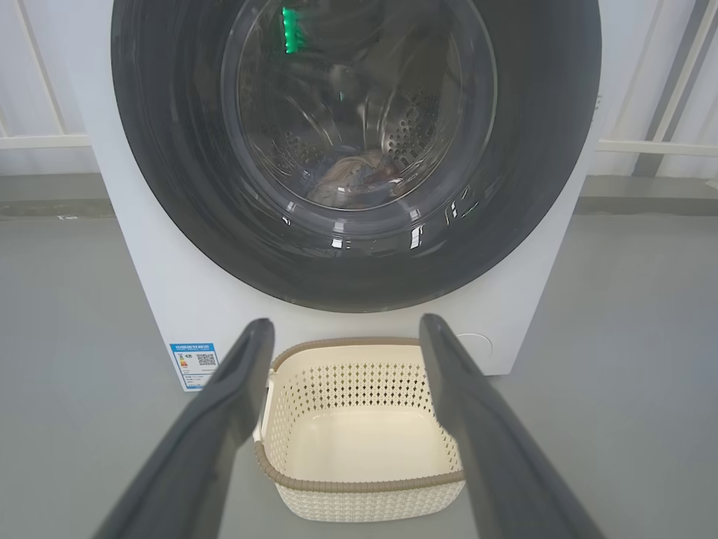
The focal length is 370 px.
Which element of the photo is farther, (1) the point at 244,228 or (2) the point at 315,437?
(2) the point at 315,437

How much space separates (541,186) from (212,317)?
465 millimetres

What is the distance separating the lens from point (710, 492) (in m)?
0.500

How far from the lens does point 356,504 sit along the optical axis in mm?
405

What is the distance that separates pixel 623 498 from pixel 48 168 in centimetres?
159.4

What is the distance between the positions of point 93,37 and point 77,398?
0.580 m

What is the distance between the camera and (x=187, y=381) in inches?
23.77

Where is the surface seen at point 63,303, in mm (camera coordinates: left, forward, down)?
(646, 775, 75)

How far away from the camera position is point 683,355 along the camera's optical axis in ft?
2.417

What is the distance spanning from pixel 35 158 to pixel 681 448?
1.711m

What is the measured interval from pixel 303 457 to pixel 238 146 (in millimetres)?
449

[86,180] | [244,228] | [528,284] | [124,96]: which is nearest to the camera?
[124,96]

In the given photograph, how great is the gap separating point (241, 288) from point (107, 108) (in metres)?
0.259

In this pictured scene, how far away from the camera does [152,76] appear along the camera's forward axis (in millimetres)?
330

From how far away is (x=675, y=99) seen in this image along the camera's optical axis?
1.231 m

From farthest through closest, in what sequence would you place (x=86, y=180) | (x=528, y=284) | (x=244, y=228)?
(x=86, y=180)
(x=528, y=284)
(x=244, y=228)

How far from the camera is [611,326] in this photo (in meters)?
0.813

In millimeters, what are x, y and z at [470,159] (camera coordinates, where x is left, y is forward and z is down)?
(-135, 436, -132)

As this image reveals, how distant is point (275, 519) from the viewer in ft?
1.562

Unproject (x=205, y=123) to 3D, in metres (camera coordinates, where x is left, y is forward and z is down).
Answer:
(0.164, 0.383, -0.157)

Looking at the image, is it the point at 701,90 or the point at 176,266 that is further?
the point at 701,90

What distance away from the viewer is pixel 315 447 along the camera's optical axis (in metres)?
0.565

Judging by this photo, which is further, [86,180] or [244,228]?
[86,180]
